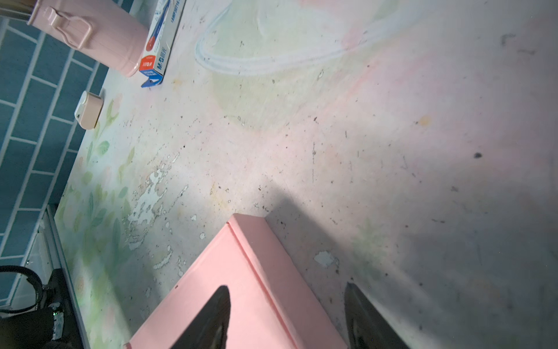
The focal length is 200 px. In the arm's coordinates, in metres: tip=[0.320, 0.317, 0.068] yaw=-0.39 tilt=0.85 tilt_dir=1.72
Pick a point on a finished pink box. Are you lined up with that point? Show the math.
Finished pink box: pixel (280, 318)
Spot straight below the gripper: (319, 274)
Error right in the picture ≈ -0.007 m
Error up in the picture ≈ -0.014 m
Picture right, in the arm's axes = (cos(yaw), sin(yaw)) = (cos(-0.39), sin(-0.39)) = (0.925, -0.380)
Picture up, in the arm's axes = (-sin(yaw), cos(yaw)) = (0.380, 0.925)
Move = error right × picture right + error up × picture up = -0.007 × (0.925, -0.380) + (-0.014) × (0.380, 0.925) = (-0.012, -0.010) m
New position = tip + move = (0.320, 0.317) + (-0.012, -0.010) = (0.308, 0.307) m
Length of the move = √((-0.012)² + (-0.010)²) = 0.016 m
Lined up (within 0.02 m)? 0.016 < 0.02, so yes
